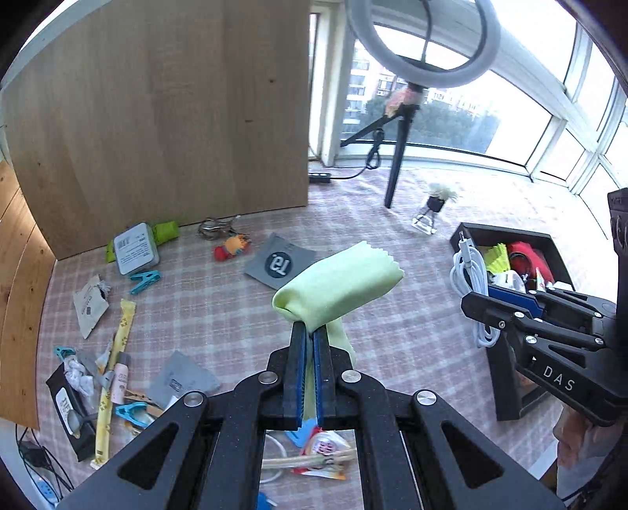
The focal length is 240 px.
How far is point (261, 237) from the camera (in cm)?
35.1
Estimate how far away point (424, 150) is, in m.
0.515
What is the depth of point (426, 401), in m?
0.061
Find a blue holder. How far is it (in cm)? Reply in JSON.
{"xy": [149, 277], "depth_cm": 28.9}
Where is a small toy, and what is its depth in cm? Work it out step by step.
Location: (238, 243)
Edge pixels: (213, 256), (249, 238)
Size in pixels = sqrt((249 - 213)^2 + (256 - 238)^2) = 40 px
Physical size: about 5.6 cm
Depth = focal length * physical size / size in pixels = 240 * 5.6 / 40 = 33.6 cm
